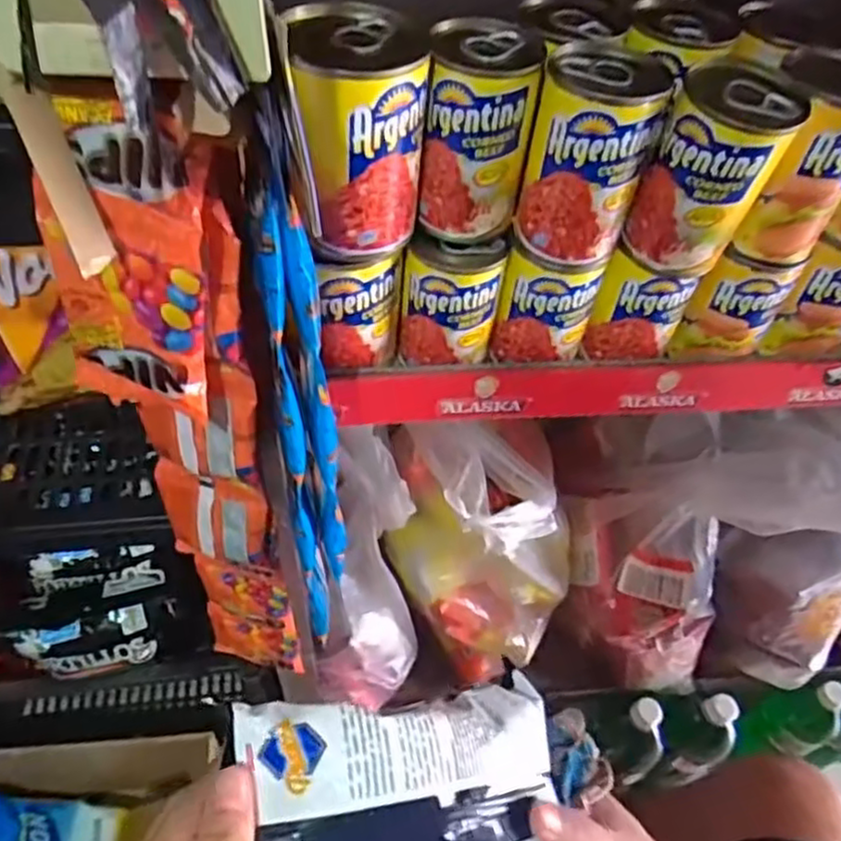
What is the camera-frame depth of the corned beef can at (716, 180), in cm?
33.4
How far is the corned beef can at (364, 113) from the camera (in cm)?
31.8
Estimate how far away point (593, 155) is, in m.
0.307
